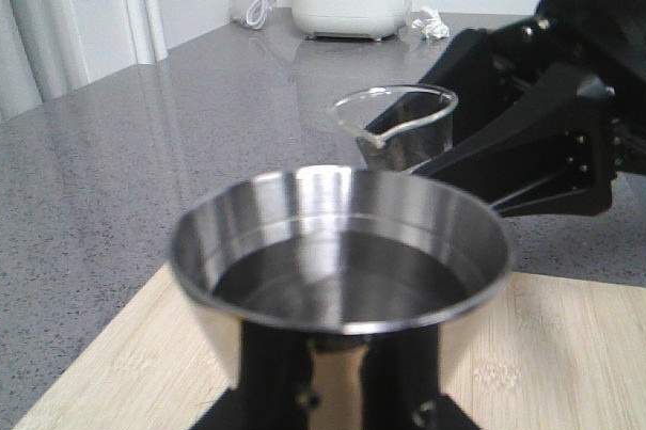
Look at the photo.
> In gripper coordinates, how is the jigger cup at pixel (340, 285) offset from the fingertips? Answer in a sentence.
The move is 0.1 cm right, 2.7 cm up and 0.6 cm back.
